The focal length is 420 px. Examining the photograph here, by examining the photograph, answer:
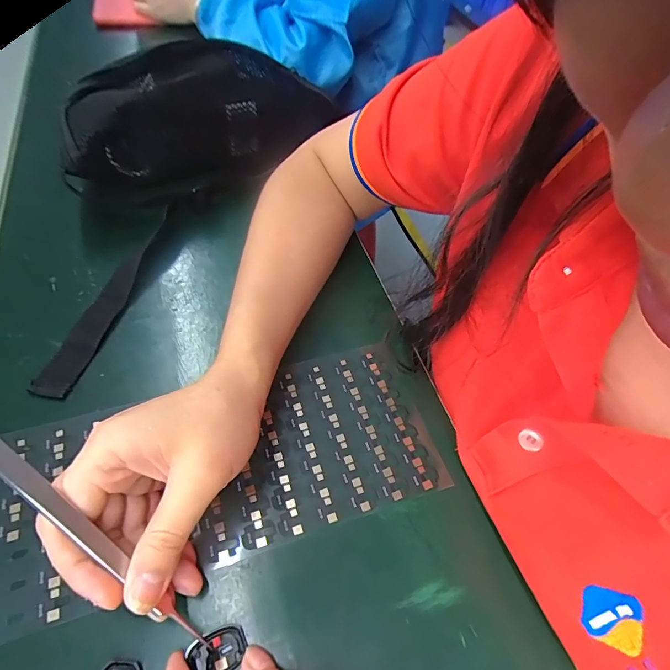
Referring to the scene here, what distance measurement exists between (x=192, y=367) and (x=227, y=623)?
0.511ft

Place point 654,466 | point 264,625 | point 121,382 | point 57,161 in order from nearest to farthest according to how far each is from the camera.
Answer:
1. point 654,466
2. point 264,625
3. point 121,382
4. point 57,161

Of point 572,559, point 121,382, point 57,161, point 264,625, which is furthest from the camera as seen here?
point 57,161

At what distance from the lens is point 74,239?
352 millimetres

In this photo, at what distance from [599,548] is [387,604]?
10.8cm

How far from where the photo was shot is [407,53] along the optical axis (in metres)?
0.67

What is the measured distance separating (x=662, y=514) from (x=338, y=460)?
0.549 ft

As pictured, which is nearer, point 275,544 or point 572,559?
point 572,559

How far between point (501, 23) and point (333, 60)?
1.238ft

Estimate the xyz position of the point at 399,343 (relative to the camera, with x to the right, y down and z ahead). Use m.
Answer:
(0.049, 0.006, 0.316)

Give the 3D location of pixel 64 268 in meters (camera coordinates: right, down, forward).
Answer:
(-0.223, -0.055, 0.344)

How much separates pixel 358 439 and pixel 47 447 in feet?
0.63

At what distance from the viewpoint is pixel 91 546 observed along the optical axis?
0.18 metres

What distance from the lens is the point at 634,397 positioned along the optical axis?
0.18 meters

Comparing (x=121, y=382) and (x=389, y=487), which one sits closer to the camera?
(x=389, y=487)

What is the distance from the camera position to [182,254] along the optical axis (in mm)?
357

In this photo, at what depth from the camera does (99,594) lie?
17.5 centimetres

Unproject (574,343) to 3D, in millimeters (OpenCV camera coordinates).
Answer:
(102, 3, 178)

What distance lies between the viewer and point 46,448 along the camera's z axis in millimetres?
253

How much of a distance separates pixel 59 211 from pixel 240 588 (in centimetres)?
32.3

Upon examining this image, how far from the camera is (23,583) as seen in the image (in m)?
0.21

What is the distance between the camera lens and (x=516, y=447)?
8.55 inches

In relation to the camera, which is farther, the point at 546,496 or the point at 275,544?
the point at 275,544
